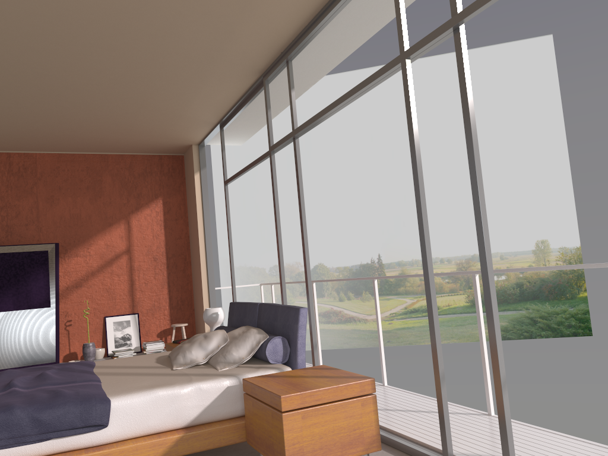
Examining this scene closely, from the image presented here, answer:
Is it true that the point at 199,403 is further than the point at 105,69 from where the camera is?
No

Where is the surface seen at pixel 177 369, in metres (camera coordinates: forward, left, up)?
(3.76, 0.90, -1.01)

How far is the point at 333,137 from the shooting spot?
80.5 ft

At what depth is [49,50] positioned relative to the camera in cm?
429

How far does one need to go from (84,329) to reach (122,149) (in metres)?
2.56

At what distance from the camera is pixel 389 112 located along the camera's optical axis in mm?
23935

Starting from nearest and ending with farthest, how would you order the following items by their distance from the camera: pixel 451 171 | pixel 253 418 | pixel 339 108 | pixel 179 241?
pixel 253 418 → pixel 339 108 → pixel 179 241 → pixel 451 171

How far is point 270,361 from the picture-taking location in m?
3.62

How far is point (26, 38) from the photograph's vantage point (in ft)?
13.3

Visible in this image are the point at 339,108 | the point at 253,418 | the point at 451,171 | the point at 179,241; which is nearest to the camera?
the point at 253,418

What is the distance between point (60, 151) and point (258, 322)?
4.62 meters

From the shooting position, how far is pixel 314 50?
15.6 ft

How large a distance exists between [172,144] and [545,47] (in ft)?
66.6

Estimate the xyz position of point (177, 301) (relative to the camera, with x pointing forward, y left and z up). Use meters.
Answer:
(7.80, 1.87, -1.09)

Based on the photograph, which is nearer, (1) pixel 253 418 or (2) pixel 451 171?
(1) pixel 253 418

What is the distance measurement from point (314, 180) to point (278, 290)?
17.9 ft

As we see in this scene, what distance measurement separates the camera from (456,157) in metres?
23.1

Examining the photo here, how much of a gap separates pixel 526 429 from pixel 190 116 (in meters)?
4.83

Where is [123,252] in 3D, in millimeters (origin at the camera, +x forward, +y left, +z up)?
(7562, 2588, -354)

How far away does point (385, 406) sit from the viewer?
13.6 feet

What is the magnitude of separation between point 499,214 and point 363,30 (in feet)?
64.5

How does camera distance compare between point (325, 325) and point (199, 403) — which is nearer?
point (199, 403)

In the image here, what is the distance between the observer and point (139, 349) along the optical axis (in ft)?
24.3
